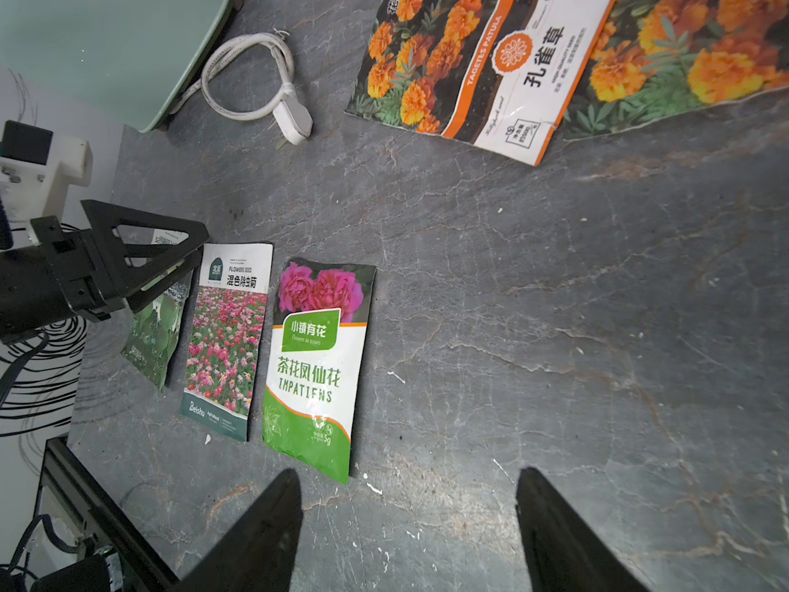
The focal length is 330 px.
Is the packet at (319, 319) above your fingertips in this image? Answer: yes
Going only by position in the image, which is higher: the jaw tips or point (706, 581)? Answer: the jaw tips
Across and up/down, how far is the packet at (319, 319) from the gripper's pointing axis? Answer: 74 mm to the left / 46 mm down
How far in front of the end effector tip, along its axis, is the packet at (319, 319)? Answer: 164 mm
